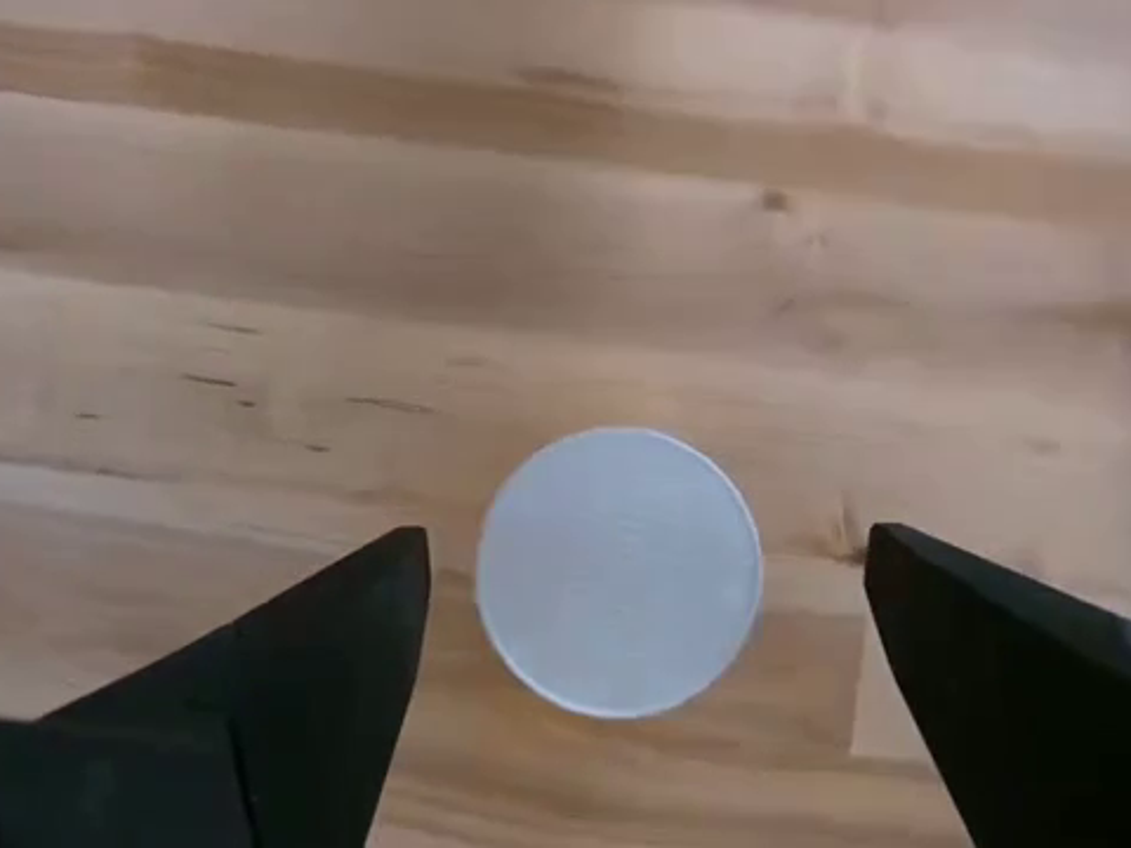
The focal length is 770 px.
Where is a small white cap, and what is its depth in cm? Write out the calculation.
Position in the image: (620, 557)
Endpoints: (619, 429), (619, 717)
Apparent span = 717 - 429 = 288 px
Physical span ≈ 4.4 cm
Depth = focal length · physical span / apparent span = 770 · 4.4 / 288 = 11.8 cm
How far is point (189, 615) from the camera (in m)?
0.184
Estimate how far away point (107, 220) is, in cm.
18.9
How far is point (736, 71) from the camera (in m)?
0.189
